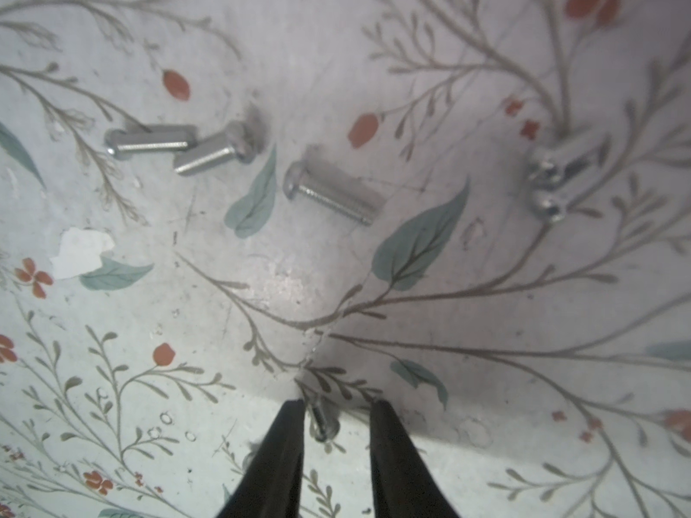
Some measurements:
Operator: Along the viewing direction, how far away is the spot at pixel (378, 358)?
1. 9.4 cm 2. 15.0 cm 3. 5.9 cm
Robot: 1.
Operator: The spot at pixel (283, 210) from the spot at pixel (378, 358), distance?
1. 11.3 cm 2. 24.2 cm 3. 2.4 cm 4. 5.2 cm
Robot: 4.
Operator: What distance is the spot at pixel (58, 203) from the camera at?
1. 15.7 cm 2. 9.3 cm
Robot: 2.
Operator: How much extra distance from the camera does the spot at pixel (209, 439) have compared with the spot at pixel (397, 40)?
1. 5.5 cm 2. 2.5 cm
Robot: 1.
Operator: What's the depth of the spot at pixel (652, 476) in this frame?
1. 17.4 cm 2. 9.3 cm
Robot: 2.
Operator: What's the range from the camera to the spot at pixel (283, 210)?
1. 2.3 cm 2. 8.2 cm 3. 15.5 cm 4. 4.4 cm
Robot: 2.
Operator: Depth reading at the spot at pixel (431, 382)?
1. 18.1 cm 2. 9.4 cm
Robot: 2.
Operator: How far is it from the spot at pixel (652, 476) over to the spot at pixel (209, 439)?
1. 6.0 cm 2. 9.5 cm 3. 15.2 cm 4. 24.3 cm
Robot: 3.
